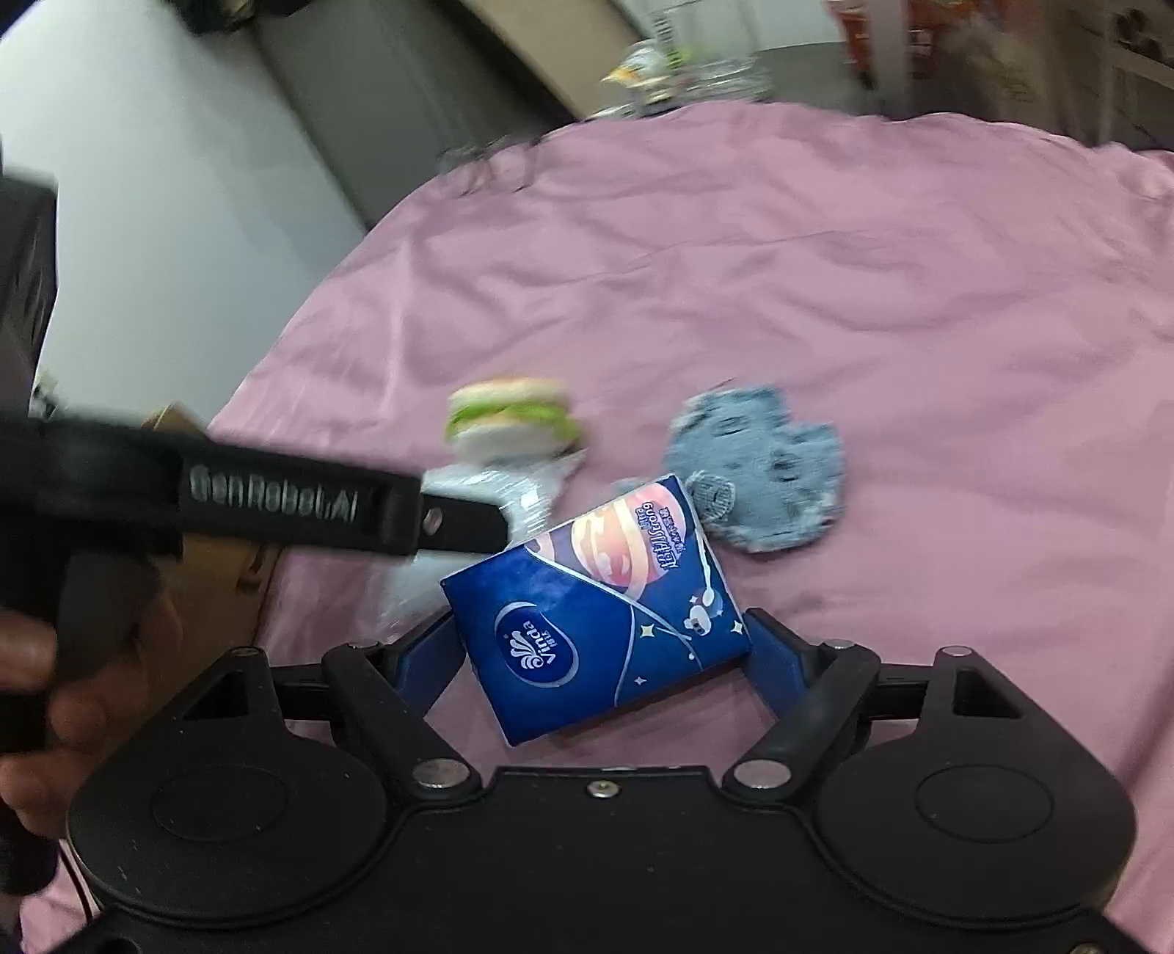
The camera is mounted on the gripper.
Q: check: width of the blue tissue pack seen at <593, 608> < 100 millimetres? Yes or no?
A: Yes.
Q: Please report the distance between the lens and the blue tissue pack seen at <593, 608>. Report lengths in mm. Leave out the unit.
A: 125
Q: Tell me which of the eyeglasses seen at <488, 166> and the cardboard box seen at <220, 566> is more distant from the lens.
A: eyeglasses
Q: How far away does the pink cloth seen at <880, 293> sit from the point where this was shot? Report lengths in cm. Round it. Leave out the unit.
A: 21
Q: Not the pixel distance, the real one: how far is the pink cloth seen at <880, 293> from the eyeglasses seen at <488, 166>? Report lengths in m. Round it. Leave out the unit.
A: 0.38
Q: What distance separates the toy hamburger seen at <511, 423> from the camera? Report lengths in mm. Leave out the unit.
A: 195
